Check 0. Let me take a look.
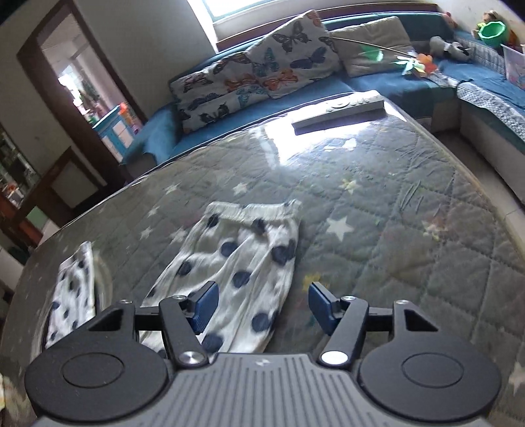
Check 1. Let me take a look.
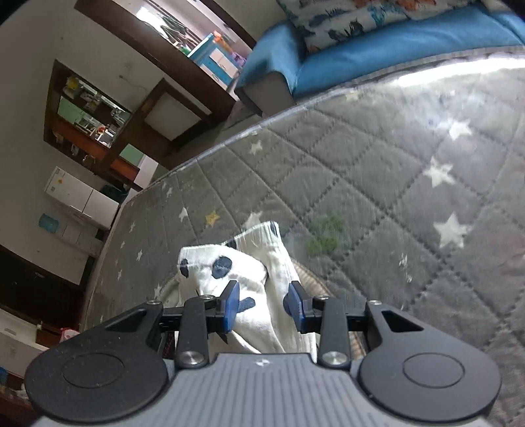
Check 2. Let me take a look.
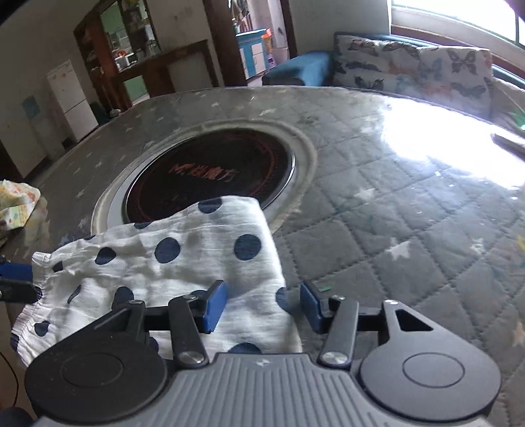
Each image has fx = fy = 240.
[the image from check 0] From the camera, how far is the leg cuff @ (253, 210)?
267 mm
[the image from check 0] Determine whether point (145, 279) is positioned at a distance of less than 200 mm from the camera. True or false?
false
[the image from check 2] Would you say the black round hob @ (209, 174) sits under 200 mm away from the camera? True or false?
false
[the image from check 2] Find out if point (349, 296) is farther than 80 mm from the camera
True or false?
true
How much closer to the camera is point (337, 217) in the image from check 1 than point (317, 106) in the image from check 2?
213 mm
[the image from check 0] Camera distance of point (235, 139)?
397 mm
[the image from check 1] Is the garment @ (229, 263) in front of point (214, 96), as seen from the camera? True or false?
true
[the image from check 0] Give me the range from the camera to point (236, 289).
211 mm
